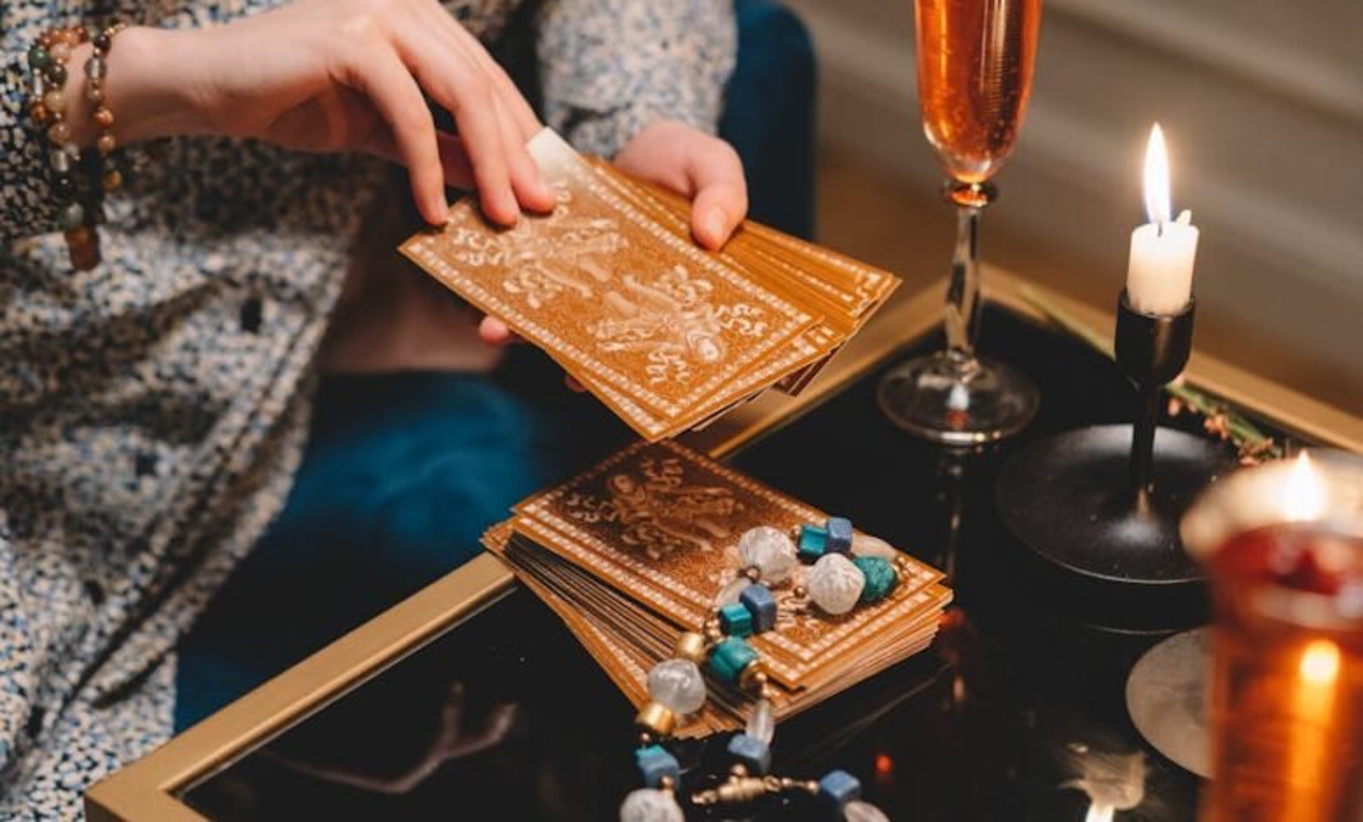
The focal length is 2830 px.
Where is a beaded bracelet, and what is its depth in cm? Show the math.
Position in the image: (62, 139)
Opposite edges: (46, 32), (81, 270)
Span in pixels = √((81 − 46)² + (270 − 32)²) = 241 px
True span ≈ 7.6 cm
Distance from the camera = focal length × true span / span in pixels = 2830 × 7.6 / 241 = 89.2 cm
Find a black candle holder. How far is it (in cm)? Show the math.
Position in the image: (1119, 483)
Opposite edges: (1094, 599), (1157, 315)
Span in pixels = √((1157 − 1094)² + (599 − 315)²) = 291 px
True span ≈ 8.8 cm
Distance from the camera = focal length × true span / span in pixels = 2830 × 8.8 / 291 = 85.6 cm
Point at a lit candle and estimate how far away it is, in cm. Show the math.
Position in the image: (1161, 243)
Opposite edges: (1157, 123), (1161, 313)
Span in pixels = √((1161 − 1157)² + (313 − 123)²) = 190 px
True span ≈ 5.5 cm
Distance from the camera = focal length × true span / span in pixels = 2830 × 5.5 / 190 = 81.9 cm
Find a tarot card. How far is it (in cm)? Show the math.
Position in the image: (612, 294)
Opposite edges: (451, 221), (766, 357)
Span in pixels = √((766 − 451)² + (357 − 221)²) = 343 px
True span ≈ 10.4 cm
Distance from the camera = focal length × true span / span in pixels = 2830 × 10.4 / 343 = 85.8 cm
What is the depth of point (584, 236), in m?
0.89
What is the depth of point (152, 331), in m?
0.95
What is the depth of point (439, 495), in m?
0.98
